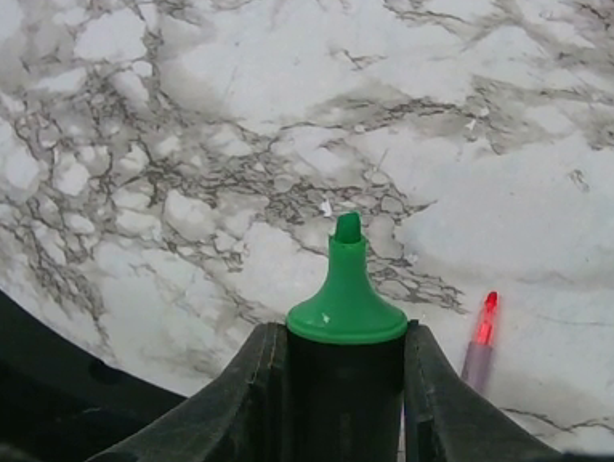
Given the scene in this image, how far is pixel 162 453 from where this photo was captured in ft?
0.253

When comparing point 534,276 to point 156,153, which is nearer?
point 534,276

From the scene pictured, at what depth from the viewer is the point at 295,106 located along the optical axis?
0.361m

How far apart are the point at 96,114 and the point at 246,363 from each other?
13.32 inches

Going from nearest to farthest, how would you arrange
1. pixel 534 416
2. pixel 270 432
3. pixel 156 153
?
pixel 270 432
pixel 534 416
pixel 156 153

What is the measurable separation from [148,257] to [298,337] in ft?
0.827

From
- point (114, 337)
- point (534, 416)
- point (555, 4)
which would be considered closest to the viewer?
point (534, 416)

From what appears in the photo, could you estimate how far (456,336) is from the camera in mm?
290

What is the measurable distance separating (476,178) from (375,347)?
196 mm

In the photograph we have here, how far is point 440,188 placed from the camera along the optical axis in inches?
12.37

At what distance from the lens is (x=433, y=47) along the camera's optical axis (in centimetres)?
33.9

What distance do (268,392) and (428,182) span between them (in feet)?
0.763

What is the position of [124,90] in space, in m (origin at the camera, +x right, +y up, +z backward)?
(-0.114, 0.088, -0.414)

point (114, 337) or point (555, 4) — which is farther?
point (114, 337)

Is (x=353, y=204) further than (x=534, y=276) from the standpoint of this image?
Yes

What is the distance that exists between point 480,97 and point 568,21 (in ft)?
0.194

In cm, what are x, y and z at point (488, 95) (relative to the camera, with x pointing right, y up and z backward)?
(9.3, 7.0, -31.9)

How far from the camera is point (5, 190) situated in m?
0.428

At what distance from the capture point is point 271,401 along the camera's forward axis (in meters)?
0.101

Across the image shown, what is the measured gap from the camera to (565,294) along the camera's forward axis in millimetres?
276

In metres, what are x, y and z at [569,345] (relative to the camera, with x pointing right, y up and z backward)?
(0.118, -0.051, -0.270)

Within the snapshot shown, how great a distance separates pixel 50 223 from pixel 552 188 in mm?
298

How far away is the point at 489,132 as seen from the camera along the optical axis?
1.027 feet
